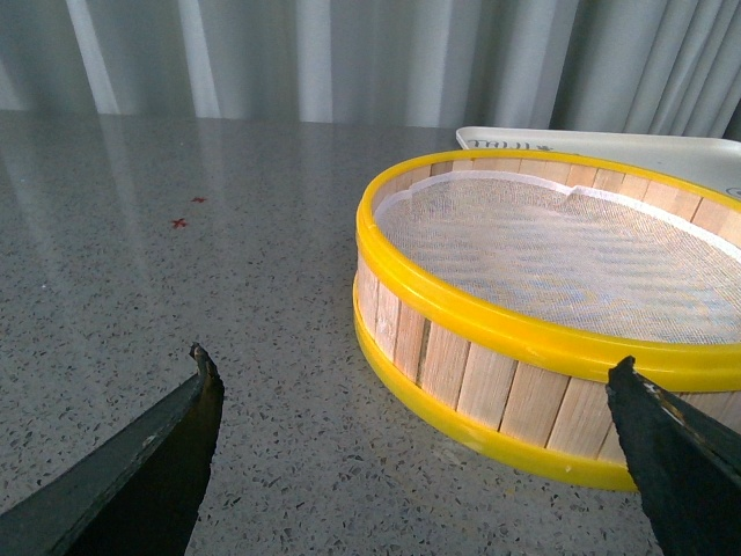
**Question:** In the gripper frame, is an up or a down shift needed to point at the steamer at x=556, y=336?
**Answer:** Down.

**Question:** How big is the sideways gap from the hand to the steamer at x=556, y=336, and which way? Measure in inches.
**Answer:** Right: 2.1 inches.

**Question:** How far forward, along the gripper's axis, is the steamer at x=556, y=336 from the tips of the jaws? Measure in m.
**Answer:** 0.045 meters.

